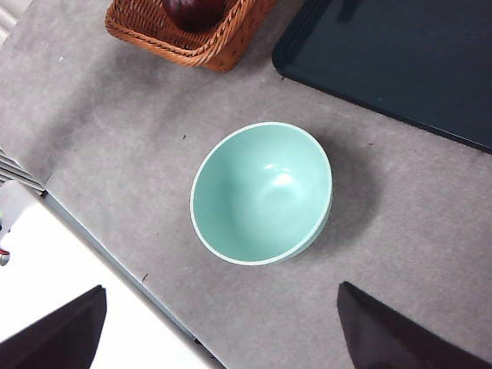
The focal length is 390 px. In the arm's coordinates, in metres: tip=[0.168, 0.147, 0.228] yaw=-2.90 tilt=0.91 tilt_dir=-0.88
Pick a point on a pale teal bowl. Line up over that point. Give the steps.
Pale teal bowl: pixel (262, 193)
Spot straight below the gripper: (357, 345)
Gap right in the picture ≈ -0.066 m
Gap up in the picture ≈ 0.134 m
Picture right, in the arm's axes = (cos(yaw), sin(yaw)) = (cos(-2.90), sin(-2.90)) = (-0.971, -0.239)
Picture up, in the arm's axes = (-sin(yaw), cos(yaw)) = (0.239, -0.971)
Move = gap right * picture right + gap up * picture up = -0.066 * (-0.971, -0.239) + 0.134 * (0.239, -0.971) = (0.096, -0.114) m
New position = tip + move = (0.168, 0.147) + (0.096, -0.114) = (0.264, 0.033) m
Length of the move = sqrt(0.096^2 + (-0.114)^2) = 0.149 m
Already lined up (within 0.02 m)? 0.149 >= 0.02, so no
